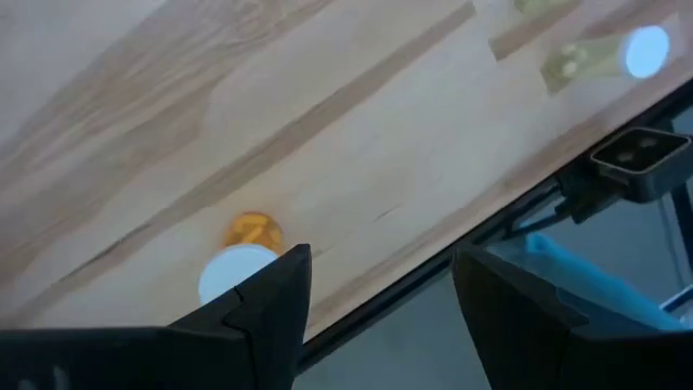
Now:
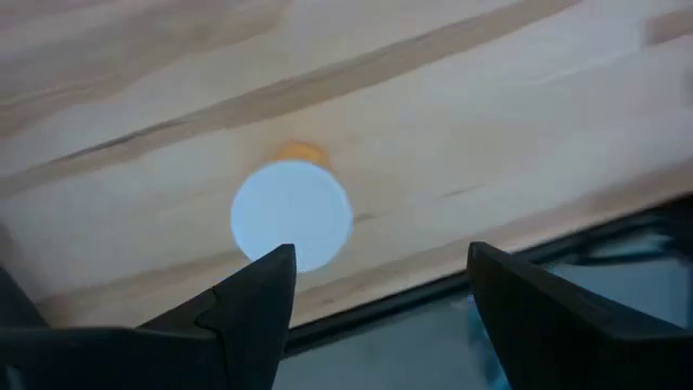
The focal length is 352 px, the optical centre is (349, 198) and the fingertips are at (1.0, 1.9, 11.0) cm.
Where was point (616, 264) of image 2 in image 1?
[531, 232]
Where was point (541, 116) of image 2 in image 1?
[436, 134]
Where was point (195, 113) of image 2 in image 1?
[159, 213]
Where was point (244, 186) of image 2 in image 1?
[205, 271]
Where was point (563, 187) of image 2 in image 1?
[474, 182]
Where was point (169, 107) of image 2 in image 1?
[137, 216]
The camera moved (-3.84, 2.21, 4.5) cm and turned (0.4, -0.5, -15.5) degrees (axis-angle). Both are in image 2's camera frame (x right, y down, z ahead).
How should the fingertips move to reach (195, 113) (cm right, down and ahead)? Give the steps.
In image 1: (159, 213)
Lens distortion: small
Corrected for the turn = (159, 213) rotated by (-0.4, 0.5, 15.5) degrees = (166, 165)
Disparity in y = 165 - 113 = 52 px
Pixels from centre = 165 - 198 = -33 px
Depth = (focal length · move down - pixels from centre · move ahead) / disparity = (352 · 2.21 - (-33) · 4.5) / 52 = (777.92 - (-148.5)) / 52 = 926.42 / 52 = 17.8 cm
Right of the camera = (x - centre x) · depth / focal length = (195 - 349) · 17.8 / 352 = -7.8 cm
Down from the camera = (y - centre y) · depth / focal length = (113 - 198) · 17.8 / 352 = -4.3 cm
From the fingertips = (right, down, depth) - fingertips = (-7.8, -4.3, 17.8) - (1.0, 1.9, 11.0) = (-8.8, -6.2, 6.8) cm
Between the fingers? no
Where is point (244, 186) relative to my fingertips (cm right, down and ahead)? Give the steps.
In image 1: (205, 271)
Lens distortion: small
Corrected for the turn = (205, 271) rotated by (-0.4, 0.5, 15.5) degrees = (194, 233)
Disparity in x = 194 - 244 = -50 px
Pixels from centre = 194 - 349 = -155 px
Depth = (focal length · move right - pixels from centre · move ahead) / disparity = (352 · (-3.84) - (-155) · 4.5) / (-50) = (-1351.68 - (-697.5)) / (-50) = -654.18 / (-50) = 13.1 cm
Right of the camera = (x - centre x) · depth / focal length = (244 - 349) · 13.1 / 352 = -3.9 cm
Down from the camera = (y - centre y) · depth / focal length = (186 - 198) · 13.1 / 352 = -0.4 cm
From the fingertips = (right, down, depth) - fingertips = (-3.9, -0.4, 13.1) - (1.0, 1.9, 11.0) = (-4.9, -2.3, 2.1) cm
Between the fingers? no
